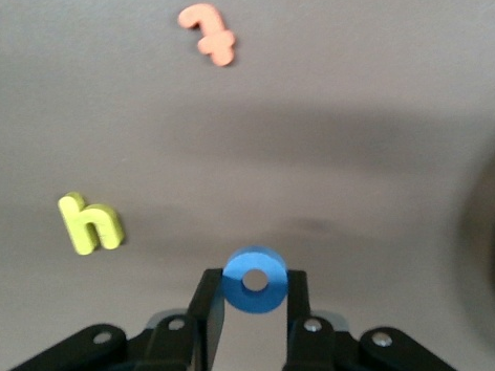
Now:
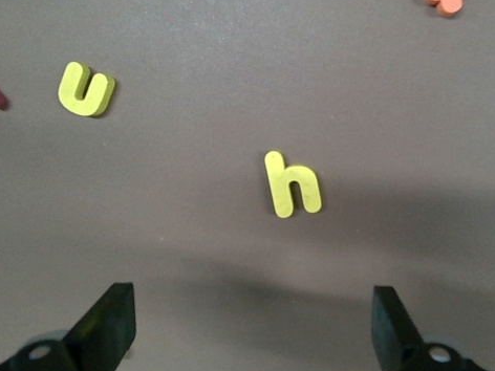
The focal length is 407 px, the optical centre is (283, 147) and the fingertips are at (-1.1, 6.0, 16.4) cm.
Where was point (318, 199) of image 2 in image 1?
[115, 237]
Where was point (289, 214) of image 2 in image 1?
[90, 251]
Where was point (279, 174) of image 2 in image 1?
[75, 217]
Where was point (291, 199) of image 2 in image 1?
[90, 238]
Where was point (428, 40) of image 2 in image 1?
[205, 88]
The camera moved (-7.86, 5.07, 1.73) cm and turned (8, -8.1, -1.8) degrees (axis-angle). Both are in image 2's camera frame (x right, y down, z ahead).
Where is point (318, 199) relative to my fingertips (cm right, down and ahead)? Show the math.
Match in image 1: (115, 237)
Lens distortion: small
With the camera's turn undone = (115, 237) rotated by (-8, 8.1, 1.8) degrees = (170, 289)
Disparity in x = 170 - 318 = -148 px
Pixels from centre = 170 - 283 = -113 px
Depth = (focal length * move right - pixels from centre * move ahead) / disparity = (407 * (-7.86) - (-113) * 1.73) / (-148) = (-3199.02 - (-195.49)) / (-148) = -3003.53 / (-148) = 20.3 cm
Right of the camera = (x - centre x) * depth / focal length = (318 - 283) * 20.3 / 407 = 1.7 cm
Down from the camera = (y - centre y) * depth / focal length = (199 - 147) * 20.3 / 407 = 2.6 cm
From the fingertips = (right, down, depth) - fingertips = (1.7, 2.6, 20.3) - (-1.1, 6.0, 16.4) = (2.8, -3.4, 3.9) cm
Between the fingers? no
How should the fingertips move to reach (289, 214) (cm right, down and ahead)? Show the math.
Match in image 1: (90, 251)
Lens distortion: small
With the camera's turn undone = (90, 251) rotated by (-8, 8.1, 1.8) degrees = (146, 301)
Disparity in x = 146 - 289 = -143 px
Pixels from centre = 146 - 283 = -137 px
Depth = (focal length * move right - pixels from centre * move ahead) / disparity = (407 * (-7.86) - (-137) * 1.73) / (-143) = (-3199.02 - (-237.01)) / (-143) = -2962.01 / (-143) = 20.7 cm
Right of the camera = (x - centre x) * depth / focal length = (289 - 283) * 20.7 / 407 = 0.3 cm
Down from the camera = (y - centre y) * depth / focal length = (214 - 147) * 20.7 / 407 = 3.4 cm
From the fingertips = (right, down, depth) - fingertips = (0.3, 3.4, 20.7) - (-1.1, 6.0, 16.4) = (1.4, -2.6, 4.3) cm
Between the fingers? no
